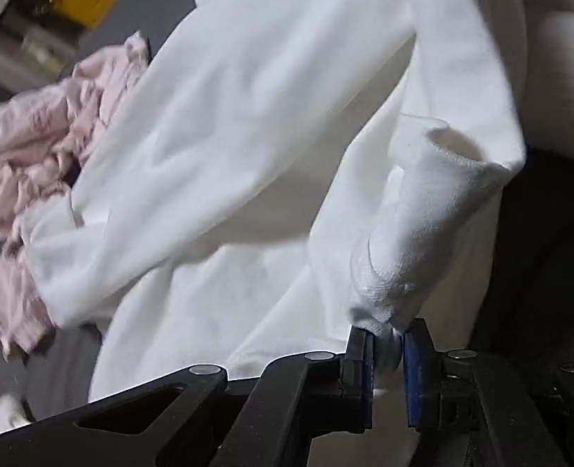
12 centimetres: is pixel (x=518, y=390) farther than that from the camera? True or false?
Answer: false
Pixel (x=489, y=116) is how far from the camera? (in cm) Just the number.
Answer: 13.0
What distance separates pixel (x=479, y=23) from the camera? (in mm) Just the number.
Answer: 131
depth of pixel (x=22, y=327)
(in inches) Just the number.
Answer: 19.1
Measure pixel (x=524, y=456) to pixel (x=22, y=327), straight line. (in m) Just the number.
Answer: 0.525
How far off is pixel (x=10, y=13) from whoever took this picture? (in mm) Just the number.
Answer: 1849
